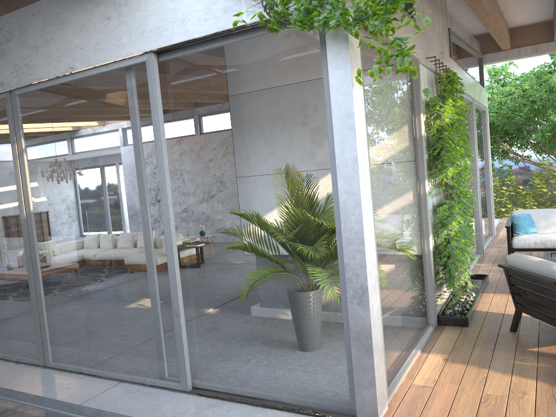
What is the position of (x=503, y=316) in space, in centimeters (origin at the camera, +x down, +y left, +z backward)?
(112, -234, -505)

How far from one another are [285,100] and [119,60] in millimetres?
1519

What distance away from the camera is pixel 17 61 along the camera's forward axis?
456 centimetres

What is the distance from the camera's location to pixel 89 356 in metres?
4.52

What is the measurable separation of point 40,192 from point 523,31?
30.0 feet

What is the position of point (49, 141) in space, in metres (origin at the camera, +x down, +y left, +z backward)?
(-0.61, 2.11, -4.48)

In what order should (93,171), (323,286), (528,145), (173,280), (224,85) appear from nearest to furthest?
(323,286) → (224,85) → (173,280) → (93,171) → (528,145)

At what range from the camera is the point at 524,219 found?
7.64 metres

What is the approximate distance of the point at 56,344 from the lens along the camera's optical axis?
474cm

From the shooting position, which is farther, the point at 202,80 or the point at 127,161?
the point at 127,161

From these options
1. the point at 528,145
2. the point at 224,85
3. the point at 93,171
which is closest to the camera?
the point at 224,85

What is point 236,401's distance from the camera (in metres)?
3.71

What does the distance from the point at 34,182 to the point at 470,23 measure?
24.5ft

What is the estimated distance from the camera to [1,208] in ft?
16.2

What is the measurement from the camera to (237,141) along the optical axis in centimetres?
359

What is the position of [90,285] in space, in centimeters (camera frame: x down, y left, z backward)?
(70, 170, -441)

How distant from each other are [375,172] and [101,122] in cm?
233

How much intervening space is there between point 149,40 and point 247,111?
101 cm

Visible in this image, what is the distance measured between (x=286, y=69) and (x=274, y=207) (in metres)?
0.96

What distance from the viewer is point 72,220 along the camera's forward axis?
4.44m

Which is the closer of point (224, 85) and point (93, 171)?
point (224, 85)

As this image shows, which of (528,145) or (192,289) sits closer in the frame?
(192,289)

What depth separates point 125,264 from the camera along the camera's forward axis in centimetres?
416
